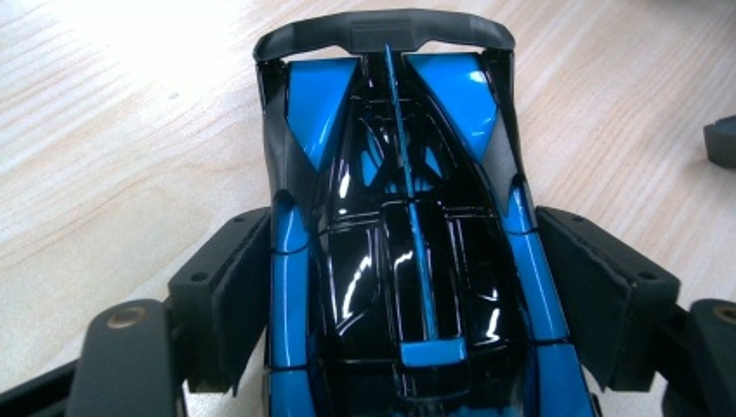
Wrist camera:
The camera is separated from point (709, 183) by 124 mm.
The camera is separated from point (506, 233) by 77 mm.
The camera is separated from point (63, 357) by 96 mm.
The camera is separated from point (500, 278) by 73 mm.
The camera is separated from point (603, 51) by 148 mm.
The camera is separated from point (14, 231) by 109 mm.
